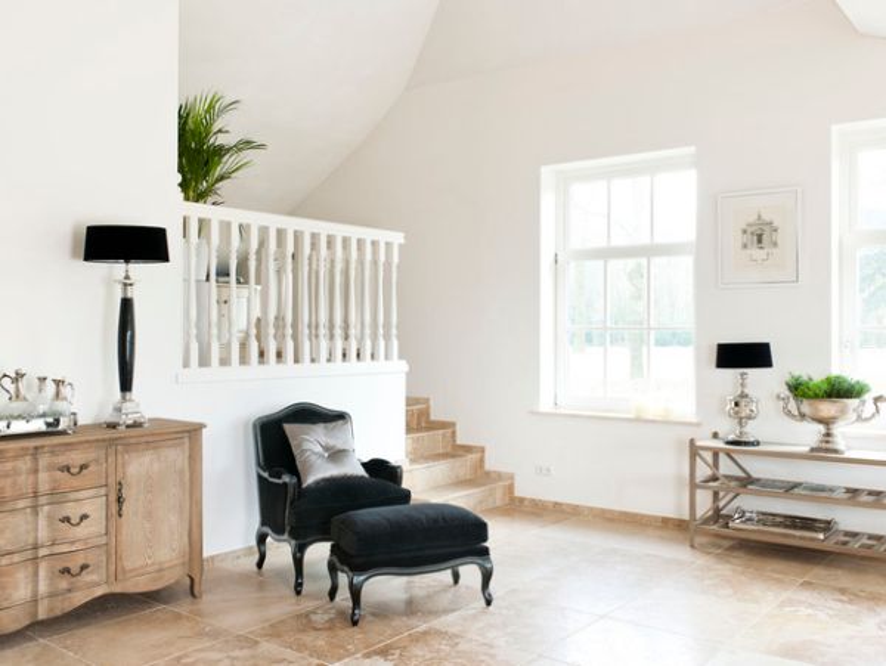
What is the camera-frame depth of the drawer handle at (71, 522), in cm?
365.4
